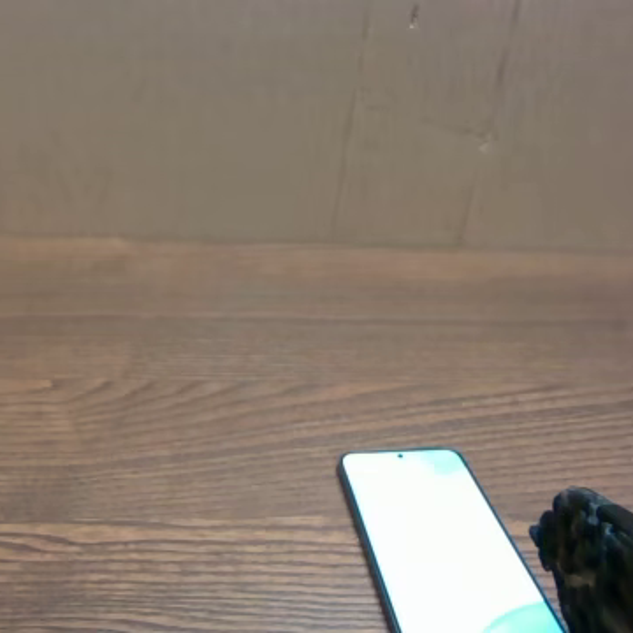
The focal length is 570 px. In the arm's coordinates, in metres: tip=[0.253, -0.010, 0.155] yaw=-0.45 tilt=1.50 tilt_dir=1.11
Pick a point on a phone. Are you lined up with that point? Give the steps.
Phone: at (454, 581)
Going straight down, the gripper lands: below the image
Error right in the image ≈ 0.114 m
Error up in the image ≈ 0.104 m
Image right, in the arm's axes = (cos(yaw), sin(yaw)) = (cos(-0.45), sin(-0.45)) = (0.900, -0.435)
Image up, in the arm's axes = (-sin(yaw), cos(yaw)) = (0.435, 0.900)
Move = error right × image right + error up × image up = 0.114 × (0.900, -0.435) + 0.104 × (0.435, 0.900) = (0.148, 0.044) m
Target = tip + move = (0.253, -0.010) + (0.148, 0.044) = (0.401, 0.034) m
Distance to move = √(0.148² + 0.044²) = 0.154 m
Lined up (within 0.02 m)? 0.154 ≥ 0.02, so no
